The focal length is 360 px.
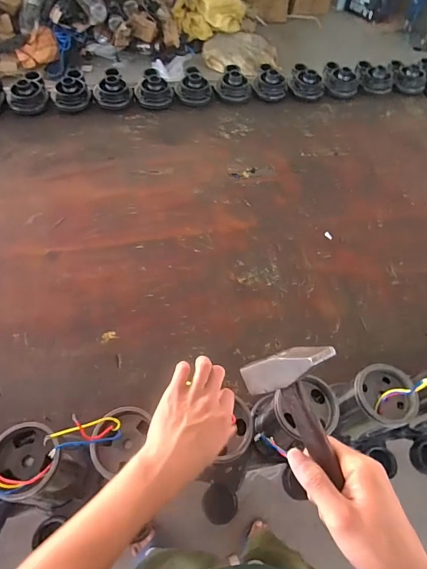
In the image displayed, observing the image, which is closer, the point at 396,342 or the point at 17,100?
the point at 396,342

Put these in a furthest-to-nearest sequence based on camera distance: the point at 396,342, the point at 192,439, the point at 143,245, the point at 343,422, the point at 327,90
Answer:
the point at 327,90
the point at 143,245
the point at 396,342
the point at 343,422
the point at 192,439

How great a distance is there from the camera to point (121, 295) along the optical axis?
794 mm

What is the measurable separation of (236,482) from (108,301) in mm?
439

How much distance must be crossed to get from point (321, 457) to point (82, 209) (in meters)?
0.810

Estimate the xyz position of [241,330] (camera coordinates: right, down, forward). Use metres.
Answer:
(0.060, 0.099, 0.773)

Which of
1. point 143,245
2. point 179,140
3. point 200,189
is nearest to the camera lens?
point 143,245

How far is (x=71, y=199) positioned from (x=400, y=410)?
86.1 centimetres

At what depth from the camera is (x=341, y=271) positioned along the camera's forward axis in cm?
86.8

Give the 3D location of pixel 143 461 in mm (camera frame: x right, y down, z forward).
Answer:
(-70, 178, 358)

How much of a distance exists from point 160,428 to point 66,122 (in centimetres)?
104.1

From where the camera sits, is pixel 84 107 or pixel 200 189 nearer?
pixel 200 189

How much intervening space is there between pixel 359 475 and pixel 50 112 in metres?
1.260

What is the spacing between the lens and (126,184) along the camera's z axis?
96.4 centimetres

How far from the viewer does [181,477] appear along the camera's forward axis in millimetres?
376

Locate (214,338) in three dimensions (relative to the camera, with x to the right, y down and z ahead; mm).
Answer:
(3, 113, 754)

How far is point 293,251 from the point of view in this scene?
0.895m

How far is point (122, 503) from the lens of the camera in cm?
32.8

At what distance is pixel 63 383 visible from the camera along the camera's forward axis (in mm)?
694

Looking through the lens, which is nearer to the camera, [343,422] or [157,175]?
[343,422]

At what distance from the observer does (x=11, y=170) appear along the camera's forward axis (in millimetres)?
975

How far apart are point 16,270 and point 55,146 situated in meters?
0.425

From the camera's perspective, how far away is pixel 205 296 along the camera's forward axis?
80.4cm
